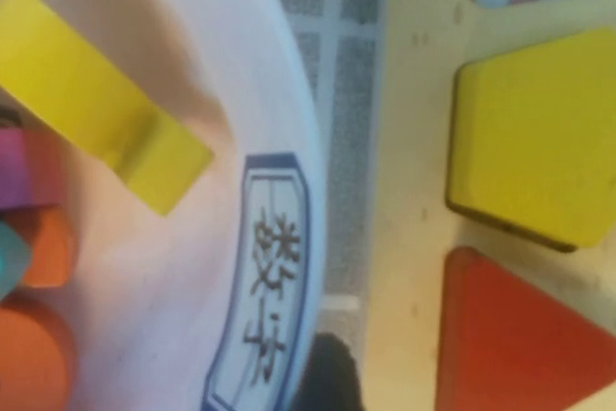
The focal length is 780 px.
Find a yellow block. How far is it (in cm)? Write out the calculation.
Position in the image: (21, 44)
Endpoints: (61, 132), (115, 68)
Span in the image = √((115 - 61)² + (132 - 68)²) = 84 px
Physical span ≈ 1.2 cm
Depth = focal length × physical span / span in the image = 780 × 1.2 / 84 = 11.1 cm
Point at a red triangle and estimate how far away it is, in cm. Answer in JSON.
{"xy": [521, 356], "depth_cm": 13.5}
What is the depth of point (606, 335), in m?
0.136
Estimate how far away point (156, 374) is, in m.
0.130
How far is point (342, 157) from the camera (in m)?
0.137
